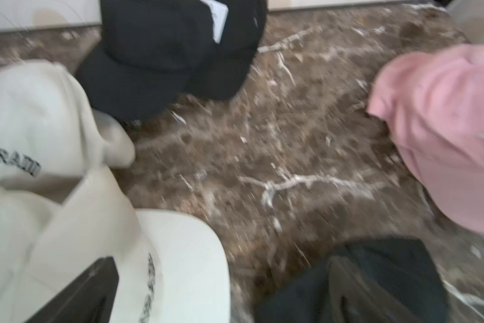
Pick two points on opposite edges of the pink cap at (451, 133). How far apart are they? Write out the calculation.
Real size ≈ 22.5 cm
Edges: (450, 47), (452, 220)
Size in pixels = sqrt((452 - 450)^2 + (220 - 47)^2) = 173 px
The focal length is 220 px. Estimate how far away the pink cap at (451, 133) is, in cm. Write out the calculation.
Distance from the camera = focal length * real size / size in pixels = 220 * 22.5 / 173 = 28.6 cm
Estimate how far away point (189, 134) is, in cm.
32.7
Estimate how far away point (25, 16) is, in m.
0.378
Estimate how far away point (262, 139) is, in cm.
33.5
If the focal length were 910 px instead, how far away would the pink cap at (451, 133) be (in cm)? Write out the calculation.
Distance from the camera = focal length * real size / size in pixels = 910 * 22.5 / 173 = 118.4 cm
